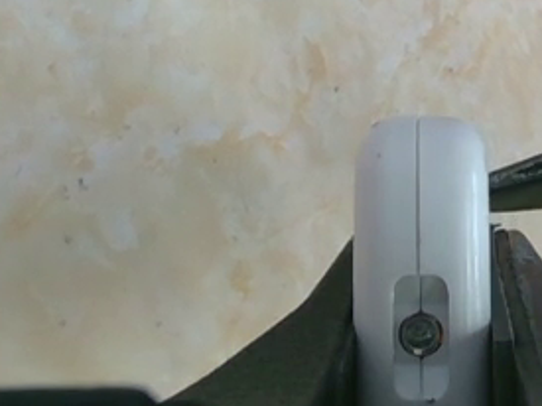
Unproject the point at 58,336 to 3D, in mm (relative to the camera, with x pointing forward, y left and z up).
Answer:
(282, 63, -40)

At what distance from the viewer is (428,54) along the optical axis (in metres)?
0.462

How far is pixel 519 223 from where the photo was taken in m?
0.501

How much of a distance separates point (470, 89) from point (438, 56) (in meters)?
0.034

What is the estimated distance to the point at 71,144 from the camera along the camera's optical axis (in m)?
0.296

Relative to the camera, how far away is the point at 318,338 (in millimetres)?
105

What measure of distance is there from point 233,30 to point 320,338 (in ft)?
0.886

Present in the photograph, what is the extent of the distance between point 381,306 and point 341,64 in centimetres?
31.4

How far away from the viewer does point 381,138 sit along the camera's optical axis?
107 millimetres

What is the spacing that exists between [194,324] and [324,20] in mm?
162

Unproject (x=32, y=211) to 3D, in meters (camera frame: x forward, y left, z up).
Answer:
(0.283, 0.071, -0.002)

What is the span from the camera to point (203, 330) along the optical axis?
0.321m

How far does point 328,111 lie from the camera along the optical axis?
0.391 m

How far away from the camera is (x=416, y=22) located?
46.0 centimetres

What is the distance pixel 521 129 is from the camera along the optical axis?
0.524 metres

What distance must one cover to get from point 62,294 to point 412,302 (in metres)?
0.200

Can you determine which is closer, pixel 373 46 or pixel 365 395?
pixel 365 395

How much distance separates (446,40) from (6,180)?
28.2cm

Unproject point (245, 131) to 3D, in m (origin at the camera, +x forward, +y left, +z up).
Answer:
(0.352, 0.009, 0.029)
